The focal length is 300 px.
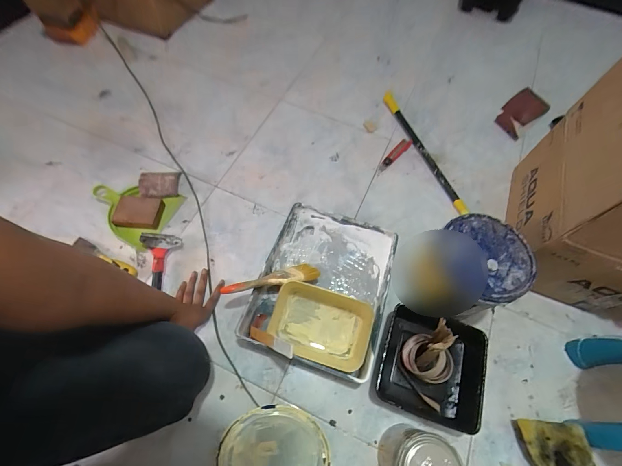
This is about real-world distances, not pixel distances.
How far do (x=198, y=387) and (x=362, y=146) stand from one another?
2.551ft

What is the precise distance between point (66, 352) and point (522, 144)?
51.86 inches

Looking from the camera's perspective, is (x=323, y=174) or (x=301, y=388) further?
(x=323, y=174)

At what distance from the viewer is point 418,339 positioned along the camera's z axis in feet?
2.158

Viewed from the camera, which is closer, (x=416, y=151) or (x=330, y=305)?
(x=330, y=305)

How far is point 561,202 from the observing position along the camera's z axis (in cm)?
63.3

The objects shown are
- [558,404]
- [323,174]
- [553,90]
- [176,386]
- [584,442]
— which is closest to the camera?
[176,386]

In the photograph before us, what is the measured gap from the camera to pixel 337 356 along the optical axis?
26.09 inches

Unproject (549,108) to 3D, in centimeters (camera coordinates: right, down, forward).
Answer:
(88.0, -45.8, 111.0)

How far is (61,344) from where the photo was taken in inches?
16.83

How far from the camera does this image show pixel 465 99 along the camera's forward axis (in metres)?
1.150

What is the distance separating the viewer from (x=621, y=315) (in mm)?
768

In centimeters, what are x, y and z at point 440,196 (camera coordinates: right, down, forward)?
(38.0, -10.8, 88.6)

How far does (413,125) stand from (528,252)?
61.6cm

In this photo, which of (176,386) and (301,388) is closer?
(176,386)

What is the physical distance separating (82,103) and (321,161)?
898 mm

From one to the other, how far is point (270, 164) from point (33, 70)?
956 mm

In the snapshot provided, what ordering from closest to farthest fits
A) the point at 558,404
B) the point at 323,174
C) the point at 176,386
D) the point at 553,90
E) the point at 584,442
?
the point at 176,386 < the point at 584,442 < the point at 558,404 < the point at 323,174 < the point at 553,90

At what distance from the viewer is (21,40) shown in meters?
1.078

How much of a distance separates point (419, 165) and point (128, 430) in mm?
938

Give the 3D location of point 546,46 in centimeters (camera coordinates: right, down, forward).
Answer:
(98.6, -78.2, 126.1)

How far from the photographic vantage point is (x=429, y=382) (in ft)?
2.073

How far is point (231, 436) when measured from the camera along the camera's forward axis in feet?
1.685
